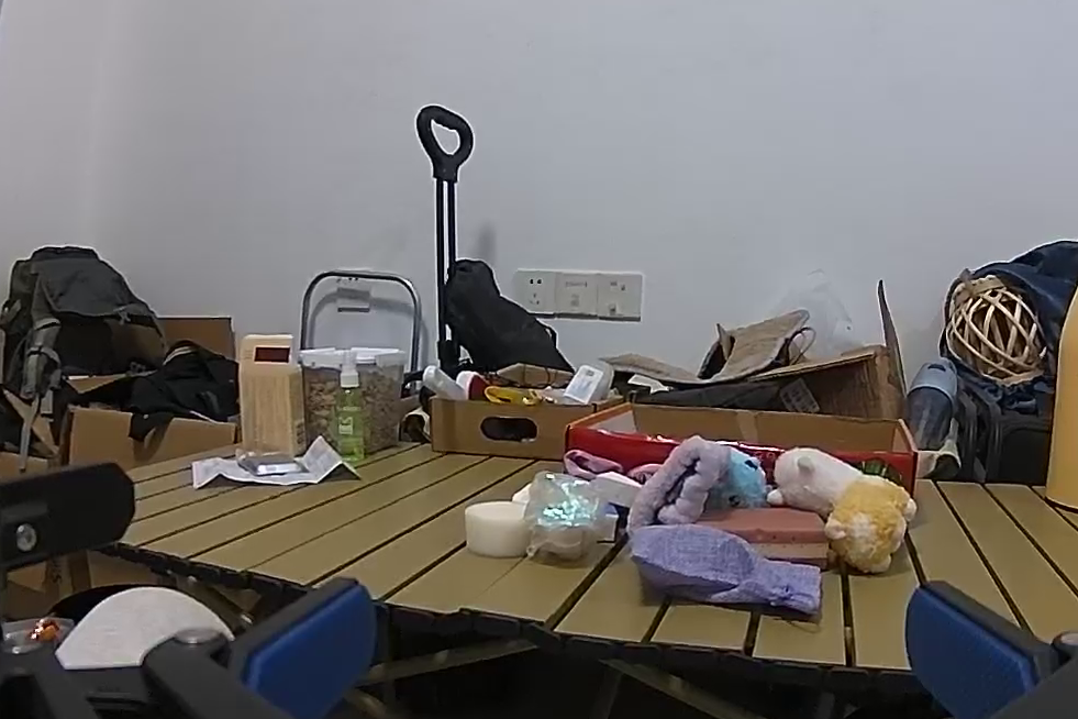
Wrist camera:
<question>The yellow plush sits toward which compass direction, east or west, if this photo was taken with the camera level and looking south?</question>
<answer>west</answer>
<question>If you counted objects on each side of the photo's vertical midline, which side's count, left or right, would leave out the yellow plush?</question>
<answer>left</answer>
